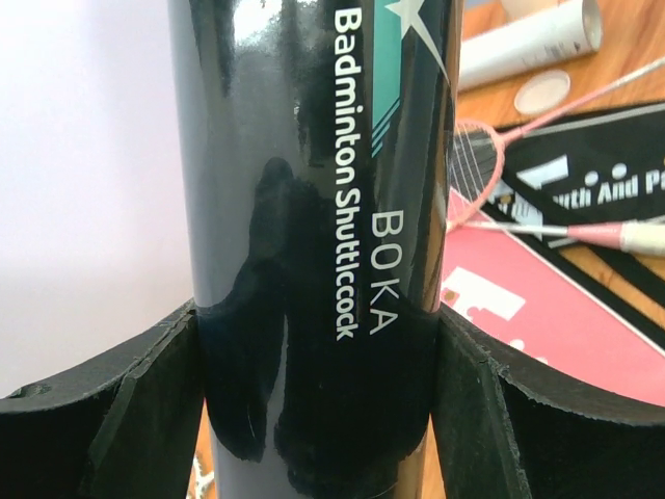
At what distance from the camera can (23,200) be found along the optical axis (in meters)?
0.563

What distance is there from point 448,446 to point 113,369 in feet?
0.284

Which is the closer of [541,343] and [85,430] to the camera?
[85,430]

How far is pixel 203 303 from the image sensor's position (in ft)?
0.372

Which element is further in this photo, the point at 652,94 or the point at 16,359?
the point at 16,359

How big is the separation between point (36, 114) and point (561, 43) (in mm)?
657

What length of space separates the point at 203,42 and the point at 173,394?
0.078m

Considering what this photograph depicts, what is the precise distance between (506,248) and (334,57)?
1.304ft

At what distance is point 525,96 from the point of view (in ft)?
1.919

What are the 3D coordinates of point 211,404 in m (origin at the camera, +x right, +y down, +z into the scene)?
(-0.034, 0.043, 0.123)

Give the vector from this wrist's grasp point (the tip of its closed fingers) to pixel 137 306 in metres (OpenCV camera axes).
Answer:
(-0.285, 0.065, 0.509)

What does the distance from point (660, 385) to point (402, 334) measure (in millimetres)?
291

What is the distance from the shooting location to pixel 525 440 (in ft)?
0.254

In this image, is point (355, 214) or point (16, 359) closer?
point (355, 214)

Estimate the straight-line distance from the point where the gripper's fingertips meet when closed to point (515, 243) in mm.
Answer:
344

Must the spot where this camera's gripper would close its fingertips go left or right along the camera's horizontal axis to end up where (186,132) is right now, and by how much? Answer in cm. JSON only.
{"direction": "left", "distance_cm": 2.8}

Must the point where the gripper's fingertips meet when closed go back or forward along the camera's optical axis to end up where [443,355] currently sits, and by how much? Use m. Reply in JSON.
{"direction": "back", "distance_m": 0.025}

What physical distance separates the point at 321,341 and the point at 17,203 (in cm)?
61.4

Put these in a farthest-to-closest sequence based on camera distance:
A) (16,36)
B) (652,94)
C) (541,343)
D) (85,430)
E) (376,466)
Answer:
(16,36) > (652,94) > (541,343) > (376,466) > (85,430)

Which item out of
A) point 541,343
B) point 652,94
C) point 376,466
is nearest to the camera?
point 376,466

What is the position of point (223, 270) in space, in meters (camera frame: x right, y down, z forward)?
(-0.025, 0.005, 0.103)

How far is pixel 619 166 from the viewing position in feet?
1.380

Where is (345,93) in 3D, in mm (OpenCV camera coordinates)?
(2, -29, 85)

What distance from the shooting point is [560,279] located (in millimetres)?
389

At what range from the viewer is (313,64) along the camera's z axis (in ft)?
0.272

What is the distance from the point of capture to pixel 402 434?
11.6 centimetres

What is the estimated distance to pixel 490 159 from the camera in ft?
1.715
